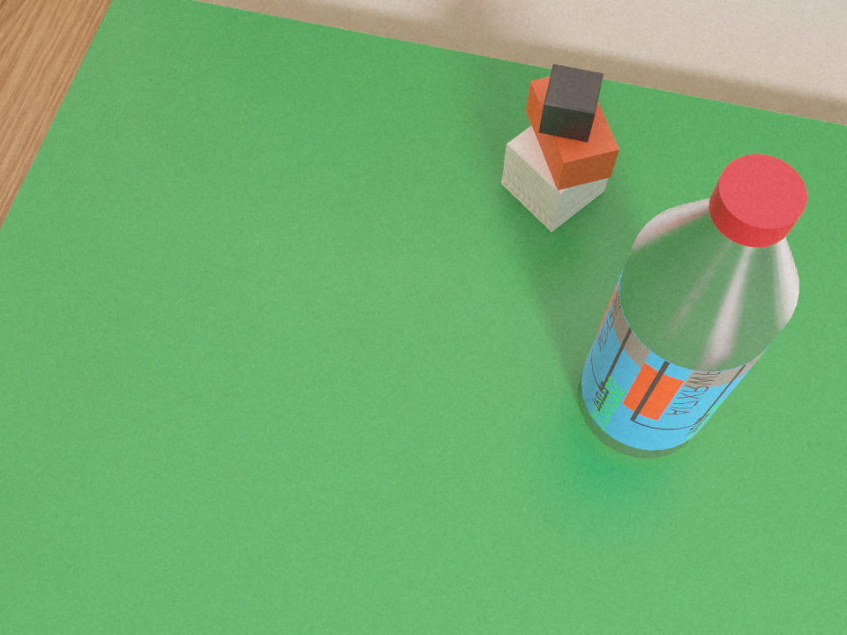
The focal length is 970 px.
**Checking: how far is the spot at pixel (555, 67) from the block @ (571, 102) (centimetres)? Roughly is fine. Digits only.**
2

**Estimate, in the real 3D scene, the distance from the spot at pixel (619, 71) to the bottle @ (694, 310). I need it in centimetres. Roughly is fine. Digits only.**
38

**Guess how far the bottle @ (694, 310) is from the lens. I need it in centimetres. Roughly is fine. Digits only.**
37

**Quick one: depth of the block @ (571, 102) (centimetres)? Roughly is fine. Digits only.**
48

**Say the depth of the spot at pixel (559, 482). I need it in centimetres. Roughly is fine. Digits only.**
50

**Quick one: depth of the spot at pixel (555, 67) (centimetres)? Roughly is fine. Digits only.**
49

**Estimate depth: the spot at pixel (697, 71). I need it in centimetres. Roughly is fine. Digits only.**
68

